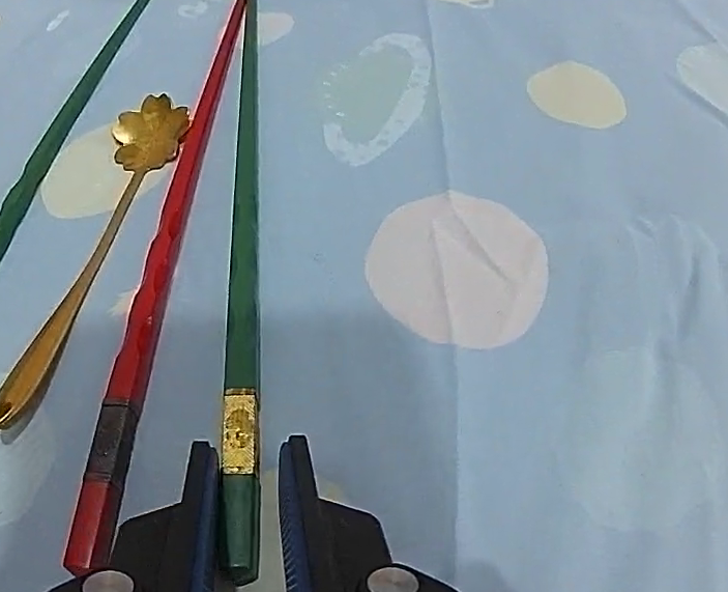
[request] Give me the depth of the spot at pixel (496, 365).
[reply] 14.0 cm
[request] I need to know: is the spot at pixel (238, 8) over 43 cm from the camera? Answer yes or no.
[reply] no
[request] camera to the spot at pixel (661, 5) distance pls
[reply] 23.9 cm
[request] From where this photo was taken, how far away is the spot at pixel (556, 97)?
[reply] 19.9 cm
